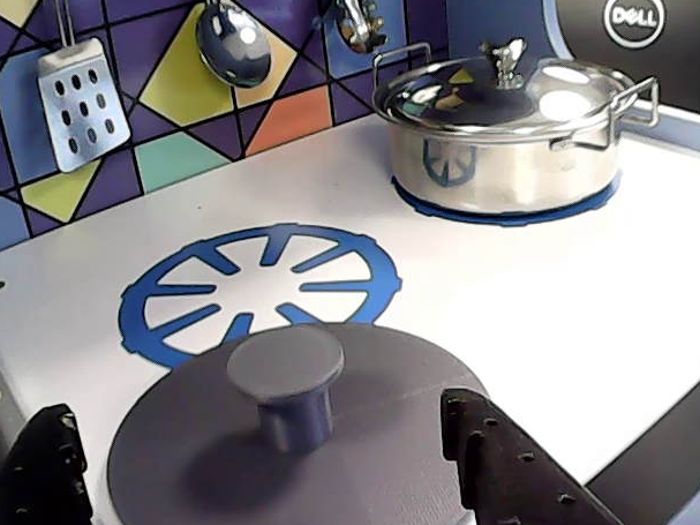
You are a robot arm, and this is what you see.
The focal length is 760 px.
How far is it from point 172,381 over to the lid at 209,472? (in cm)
~4.2 cm.
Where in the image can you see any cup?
No cup in view.
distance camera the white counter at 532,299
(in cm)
~23.9 cm.
